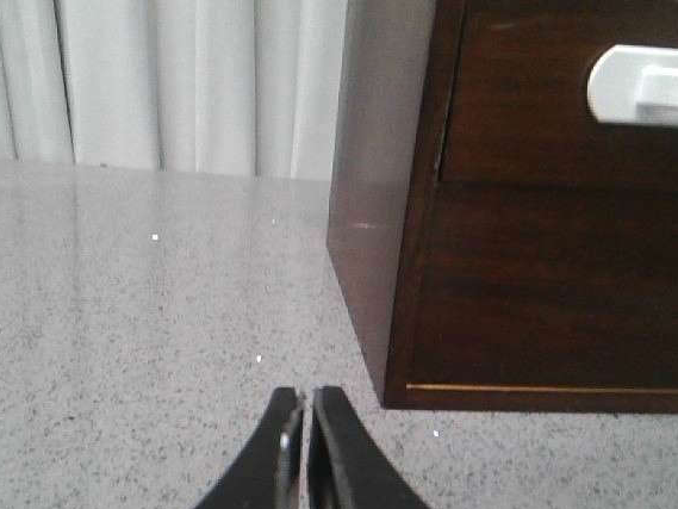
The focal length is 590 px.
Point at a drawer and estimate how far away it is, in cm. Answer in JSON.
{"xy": [522, 128], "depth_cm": 25.3}
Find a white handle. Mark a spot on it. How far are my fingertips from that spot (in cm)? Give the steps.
Where the fingertips would meet: at (308, 429), depth ≈ 11.6 cm
White handle: at (639, 86), depth ≈ 24.4 cm
Ahead = object depth - fingertip depth = 24.4 - 11.6 = 12.8 cm
Right of the fingertips ≈ 13.6 cm
Down from the fingertips ≈ -10.5 cm
Distance = √(ahead² + right² + down²) = √(12.8² + 13.6² + (-10.5)²) = 21.4 cm
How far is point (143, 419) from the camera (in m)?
0.278
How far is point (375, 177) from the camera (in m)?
0.329
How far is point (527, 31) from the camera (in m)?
0.240
